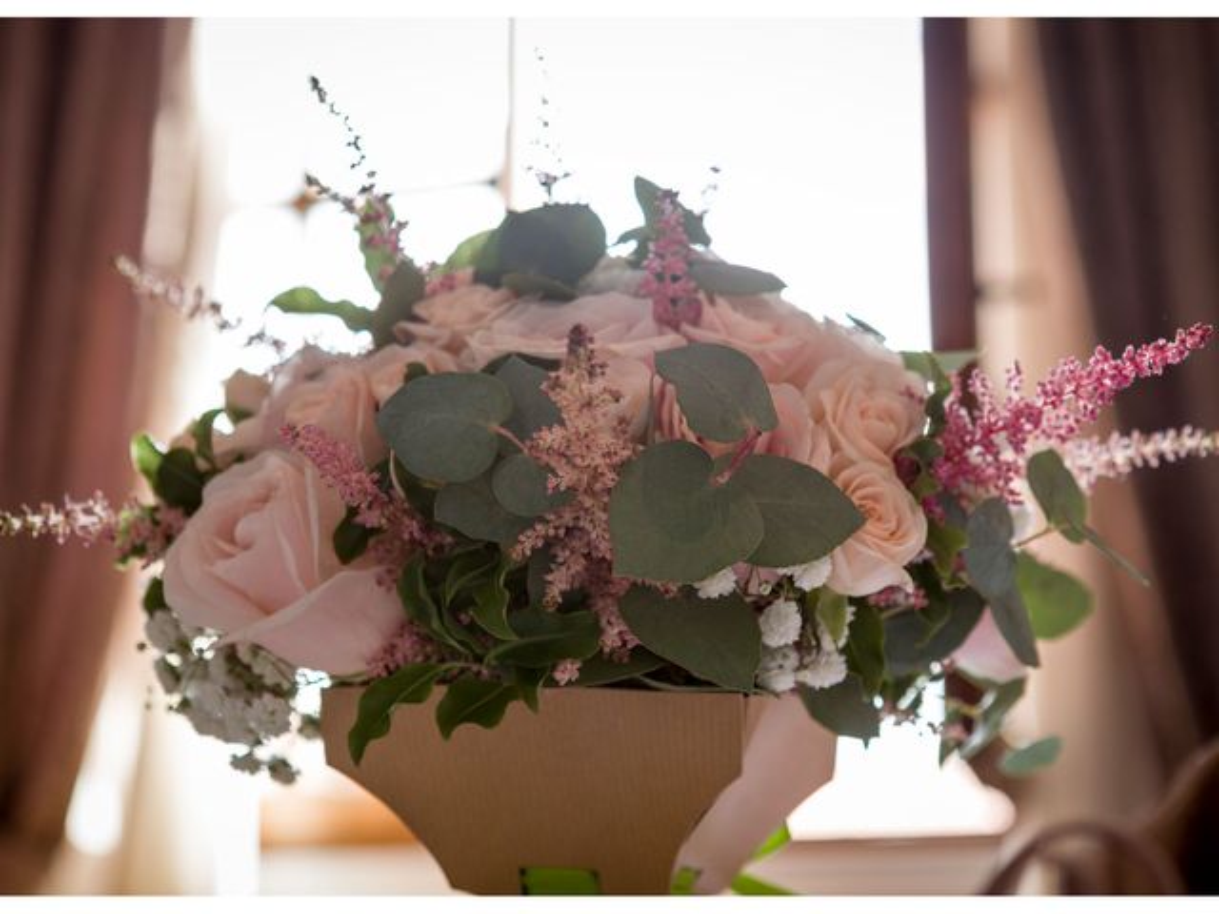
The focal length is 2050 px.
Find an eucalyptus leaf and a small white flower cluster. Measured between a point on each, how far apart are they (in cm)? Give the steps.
Eucalyptus leaf: pixel (999, 576), depth ≈ 67.3 cm
Small white flower cluster: pixel (227, 692), depth ≈ 68.6 cm
Gap in the image plane ≈ 25.8 cm
Depth gap = 68.6 − 67.3 = 1.3 cm
Straight-line distance = √(gap in the image plane² + depth gap²) = √(25.8² + 1.3²) = 25.8 cm
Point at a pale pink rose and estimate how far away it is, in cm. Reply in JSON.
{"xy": [279, 570], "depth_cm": 64.3}
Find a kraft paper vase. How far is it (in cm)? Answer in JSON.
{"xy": [593, 783], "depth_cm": 67.5}
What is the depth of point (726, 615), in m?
0.616
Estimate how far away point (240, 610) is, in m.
0.649
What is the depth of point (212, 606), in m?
0.650
